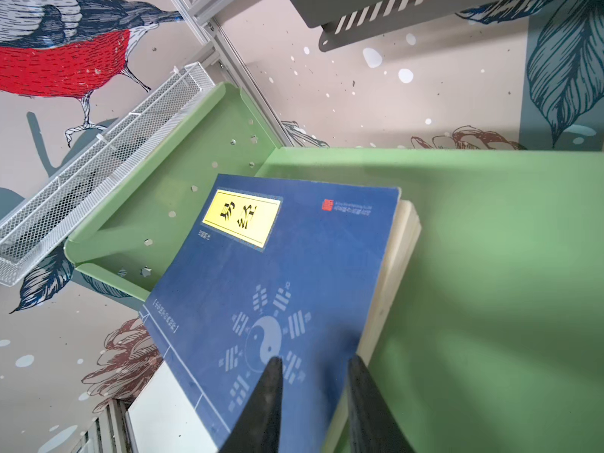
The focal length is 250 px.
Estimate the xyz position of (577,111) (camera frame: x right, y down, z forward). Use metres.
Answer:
(0.335, -0.131, 0.289)

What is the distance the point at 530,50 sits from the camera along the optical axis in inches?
10.90

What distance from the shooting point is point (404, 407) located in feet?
0.34

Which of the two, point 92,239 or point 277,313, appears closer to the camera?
point 277,313

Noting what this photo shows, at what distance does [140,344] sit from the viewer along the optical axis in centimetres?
64.3

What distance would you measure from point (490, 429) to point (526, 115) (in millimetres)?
394

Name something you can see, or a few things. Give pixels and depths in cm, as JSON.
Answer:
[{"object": "green shelf", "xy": [503, 255], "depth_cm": 11.5}, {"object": "navy book", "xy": [287, 274], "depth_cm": 13.9}]

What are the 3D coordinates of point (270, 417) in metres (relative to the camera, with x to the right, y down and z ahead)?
(-0.008, 0.048, 0.069)

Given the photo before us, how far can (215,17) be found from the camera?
54.3 centimetres

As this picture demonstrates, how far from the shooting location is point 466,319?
109 mm

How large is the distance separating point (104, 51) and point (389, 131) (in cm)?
55.2

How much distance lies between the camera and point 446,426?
0.10m

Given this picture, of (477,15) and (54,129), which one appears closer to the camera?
(477,15)

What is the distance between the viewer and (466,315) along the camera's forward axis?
0.361ft

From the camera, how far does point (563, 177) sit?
120mm

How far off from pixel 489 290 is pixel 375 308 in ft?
0.17

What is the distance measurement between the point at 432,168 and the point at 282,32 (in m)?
0.45

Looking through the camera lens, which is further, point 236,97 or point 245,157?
point 245,157
